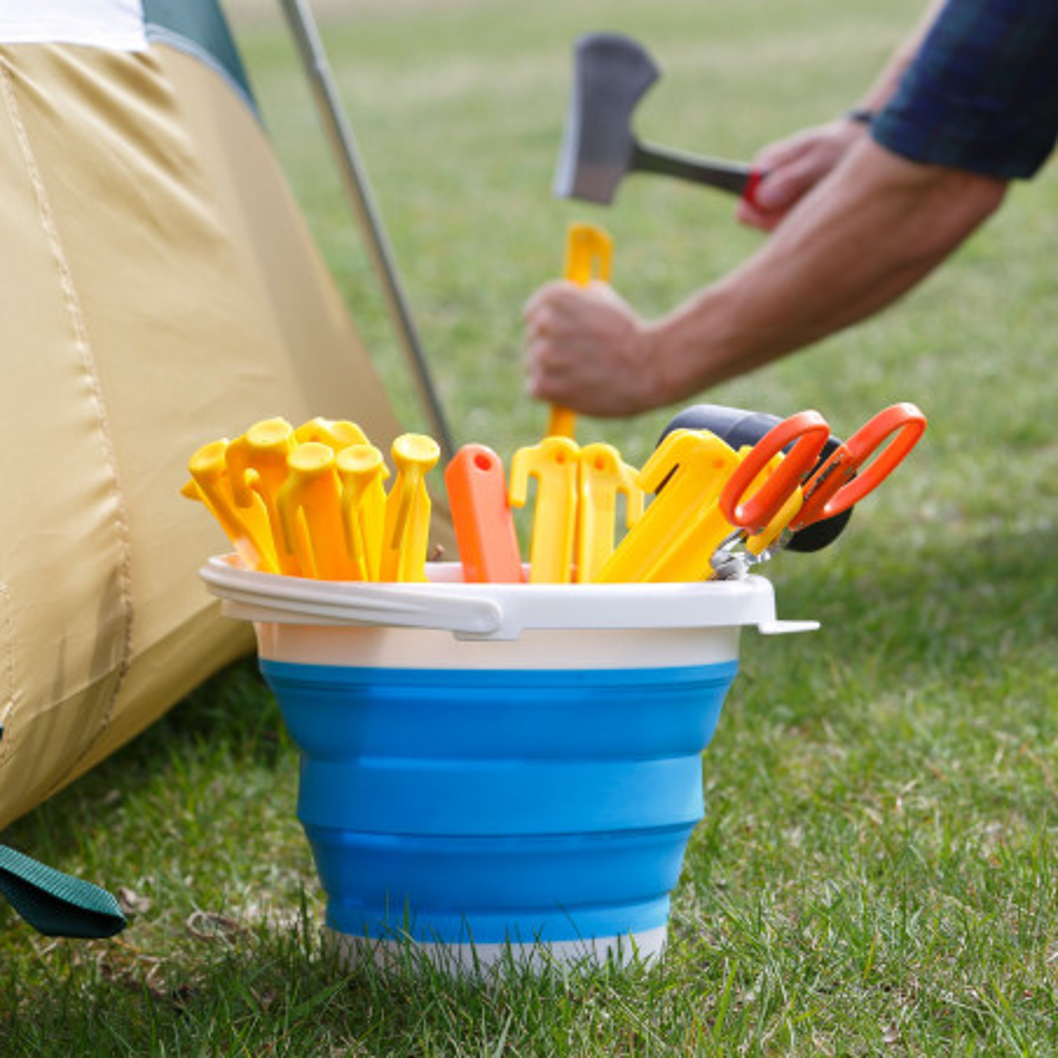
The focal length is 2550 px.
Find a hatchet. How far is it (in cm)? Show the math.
Position in the image: (614, 134)
Edges: (574, 80), (752, 200)
Size in pixels = sqrt((752 - 574)^2 + (200 - 80)^2) = 215 px
Actual size: about 16.7 cm
Depth = focal length * actual size / size in pixels = 2550 * 16.7 / 215 = 198.1 cm
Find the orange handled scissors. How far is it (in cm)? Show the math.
Position in the image: (804, 485)
Edges: (712, 558), (918, 410)
Size in pixels = sqrt((918 - 712)^2 + (558 - 410)^2) = 254 px
Actual size: about 12.0 cm
Depth = focal length * actual size / size in pixels = 2550 * 12.0 / 254 = 120.5 cm
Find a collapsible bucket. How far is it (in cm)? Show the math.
Position in the image: (497, 750)
Edges: (291, 731), (698, 768)
Size in pixels = sqrt((698 - 291)^2 + (768 - 731)^2) = 409 px
Actual size: about 19.3 cm
Depth = focal length * actual size / size in pixels = 2550 * 19.3 / 409 = 120.3 cm
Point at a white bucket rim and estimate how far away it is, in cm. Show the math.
Position in the image: (490, 602)
Edges: (209, 588), (818, 626)
Size in pixels = sqrt((818 - 209)^2 + (626 - 588)^2) = 610 px
Actual size: about 27.9 cm
Depth = focal length * actual size / size in pixels = 2550 * 27.9 / 610 = 116.6 cm
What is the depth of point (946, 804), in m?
1.475
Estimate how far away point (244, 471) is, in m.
1.203
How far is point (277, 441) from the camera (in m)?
1.175
